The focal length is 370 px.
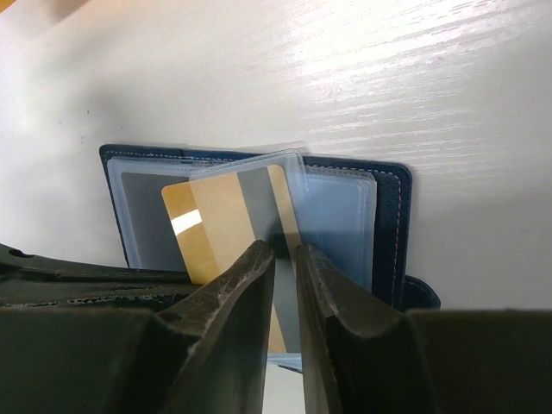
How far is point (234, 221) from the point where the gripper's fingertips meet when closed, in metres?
0.03

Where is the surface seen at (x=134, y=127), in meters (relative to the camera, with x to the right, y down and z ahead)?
(-0.070, -0.040, 0.188)

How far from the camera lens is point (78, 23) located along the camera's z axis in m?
0.18

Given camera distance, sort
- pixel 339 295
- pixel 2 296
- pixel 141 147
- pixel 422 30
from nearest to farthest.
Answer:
1. pixel 339 295
2. pixel 422 30
3. pixel 2 296
4. pixel 141 147

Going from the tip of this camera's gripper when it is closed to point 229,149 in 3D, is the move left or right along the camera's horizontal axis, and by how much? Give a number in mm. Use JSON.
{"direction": "left", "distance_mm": 24}

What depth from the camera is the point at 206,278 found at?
0.561 ft

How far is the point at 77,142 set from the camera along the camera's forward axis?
21.7cm

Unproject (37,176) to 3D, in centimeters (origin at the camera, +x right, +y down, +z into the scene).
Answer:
(-15.8, -2.0, 25.2)

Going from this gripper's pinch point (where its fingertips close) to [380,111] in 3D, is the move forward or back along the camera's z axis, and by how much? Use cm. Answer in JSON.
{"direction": "back", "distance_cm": 2.6}

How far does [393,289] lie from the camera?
137mm

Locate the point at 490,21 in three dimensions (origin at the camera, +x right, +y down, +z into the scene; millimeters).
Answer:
(60, -52, 100)

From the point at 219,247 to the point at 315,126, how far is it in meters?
0.07

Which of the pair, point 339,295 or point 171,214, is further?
point 171,214

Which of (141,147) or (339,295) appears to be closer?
(339,295)

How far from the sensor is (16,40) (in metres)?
0.22

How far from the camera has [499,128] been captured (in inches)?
4.20

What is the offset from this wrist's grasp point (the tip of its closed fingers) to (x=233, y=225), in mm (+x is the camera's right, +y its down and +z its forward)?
(-22, -10, 9)

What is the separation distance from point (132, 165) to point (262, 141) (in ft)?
0.24

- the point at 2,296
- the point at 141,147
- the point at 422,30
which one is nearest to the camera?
the point at 422,30

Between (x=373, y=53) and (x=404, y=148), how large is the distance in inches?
1.28

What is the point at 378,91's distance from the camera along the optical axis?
0.399 feet

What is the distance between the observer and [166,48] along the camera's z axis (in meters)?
0.16

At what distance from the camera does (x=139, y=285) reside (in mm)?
158

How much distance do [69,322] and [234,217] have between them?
123mm

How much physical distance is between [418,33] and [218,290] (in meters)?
0.10

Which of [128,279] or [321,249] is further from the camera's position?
[128,279]

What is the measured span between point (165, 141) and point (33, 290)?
0.08 m
